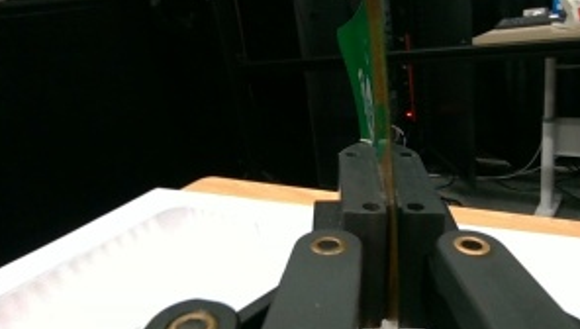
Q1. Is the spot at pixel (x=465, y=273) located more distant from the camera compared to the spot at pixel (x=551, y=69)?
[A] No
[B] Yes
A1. A

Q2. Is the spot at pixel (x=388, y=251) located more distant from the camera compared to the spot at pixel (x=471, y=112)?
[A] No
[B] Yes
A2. A

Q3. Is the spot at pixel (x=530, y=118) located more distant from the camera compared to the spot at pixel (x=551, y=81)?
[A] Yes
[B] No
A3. A

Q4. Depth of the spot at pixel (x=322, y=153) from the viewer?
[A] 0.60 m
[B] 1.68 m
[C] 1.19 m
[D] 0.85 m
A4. B

